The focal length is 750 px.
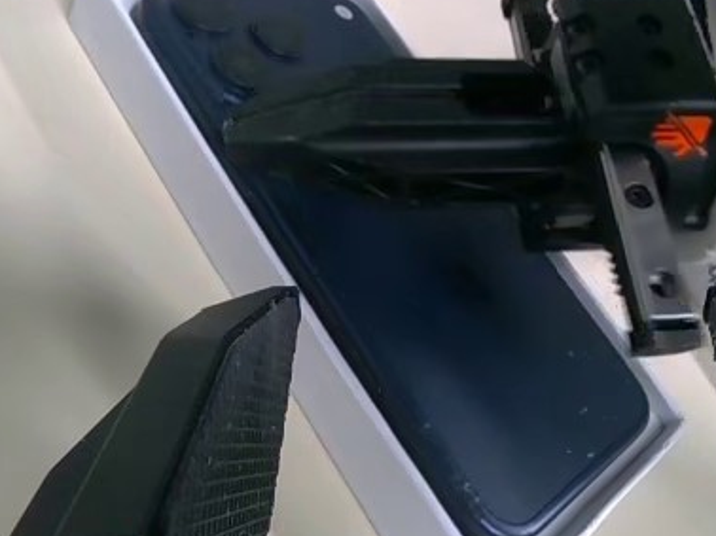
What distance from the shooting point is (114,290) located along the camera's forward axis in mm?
162

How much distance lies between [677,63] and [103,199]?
0.129 metres

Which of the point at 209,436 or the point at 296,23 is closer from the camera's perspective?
the point at 209,436

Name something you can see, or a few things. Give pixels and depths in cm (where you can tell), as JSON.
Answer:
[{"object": "phone", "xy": [400, 283]}, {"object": "box", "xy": [209, 216], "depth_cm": 17.5}]

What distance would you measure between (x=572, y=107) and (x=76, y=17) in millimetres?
130

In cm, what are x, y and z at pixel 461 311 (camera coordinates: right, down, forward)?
(2.5, 1.1, 17.9)

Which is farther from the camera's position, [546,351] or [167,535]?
[546,351]

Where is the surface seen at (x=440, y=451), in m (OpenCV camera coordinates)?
(0.017, 0.038, 0.153)

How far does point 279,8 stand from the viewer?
218 millimetres

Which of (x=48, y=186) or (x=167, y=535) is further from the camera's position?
(x=48, y=186)

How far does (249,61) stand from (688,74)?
0.109m

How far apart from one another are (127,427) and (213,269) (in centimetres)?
10.8

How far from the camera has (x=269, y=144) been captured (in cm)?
16.3

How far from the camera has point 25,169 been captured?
0.169 metres

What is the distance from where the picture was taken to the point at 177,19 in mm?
194

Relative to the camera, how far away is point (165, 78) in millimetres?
182

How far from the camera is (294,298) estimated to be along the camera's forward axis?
11.2cm

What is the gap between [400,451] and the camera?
0.493 feet
